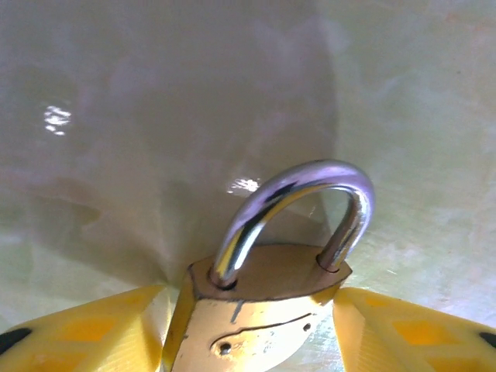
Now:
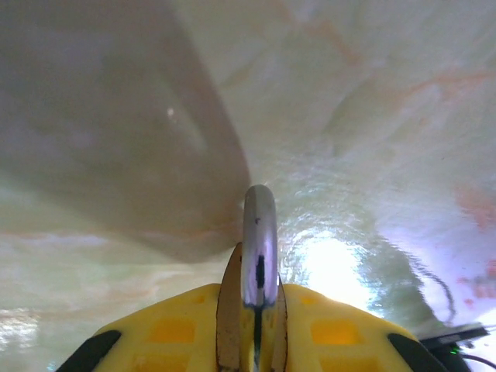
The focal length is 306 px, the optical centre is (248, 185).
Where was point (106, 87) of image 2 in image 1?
[442, 230]
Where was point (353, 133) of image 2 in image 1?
out of view
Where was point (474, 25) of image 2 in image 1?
out of view
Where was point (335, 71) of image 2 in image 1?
out of view
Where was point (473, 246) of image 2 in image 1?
out of view
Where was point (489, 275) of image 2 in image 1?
out of view
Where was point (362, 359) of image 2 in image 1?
on the gripper
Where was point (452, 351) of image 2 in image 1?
out of view
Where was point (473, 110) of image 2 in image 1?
out of view
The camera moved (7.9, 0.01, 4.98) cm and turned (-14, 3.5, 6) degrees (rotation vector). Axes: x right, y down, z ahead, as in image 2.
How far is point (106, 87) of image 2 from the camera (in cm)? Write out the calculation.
Match in image 1: (442, 230)
Lens distortion: small
With the camera's turn undone = (442, 230) rotated by (14, -3.5, -6) degrees = (417, 136)
Parallax in x = 417 − 106 = 311 px
Pixels from centre = 417 − 248 = 169 px
Depth = (focal length × move right − pixels from centre × move ahead) ÷ parallax = (306 × 7.9 − 169 × 4.98) ÷ 311 = (2417.4 − 841.62) ÷ 311 = 1575.78 ÷ 311 = 5.1 cm
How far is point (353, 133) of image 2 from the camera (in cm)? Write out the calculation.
Match in image 1: out of view, so can't triangulate
Depth by eye ≈ 7.2 cm
